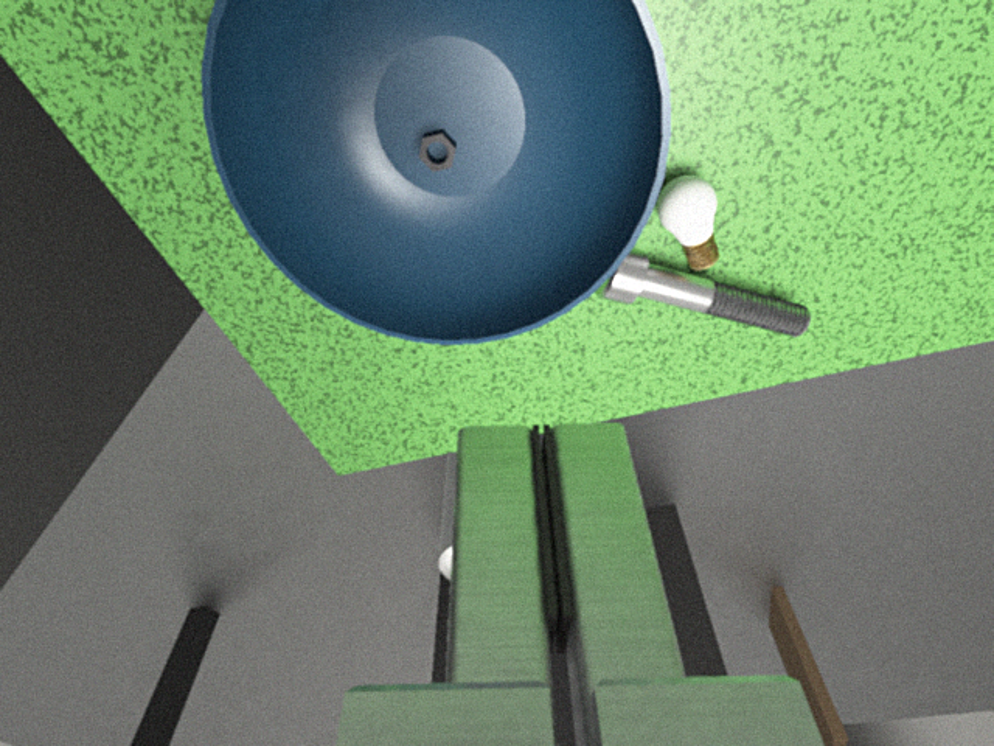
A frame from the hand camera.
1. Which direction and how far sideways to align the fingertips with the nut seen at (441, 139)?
Left by 3.1 centimetres
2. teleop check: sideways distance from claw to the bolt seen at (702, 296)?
Right by 10.8 centimetres
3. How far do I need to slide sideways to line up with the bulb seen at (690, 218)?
Right by 8.9 centimetres
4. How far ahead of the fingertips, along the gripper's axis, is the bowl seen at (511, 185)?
19.8 centimetres
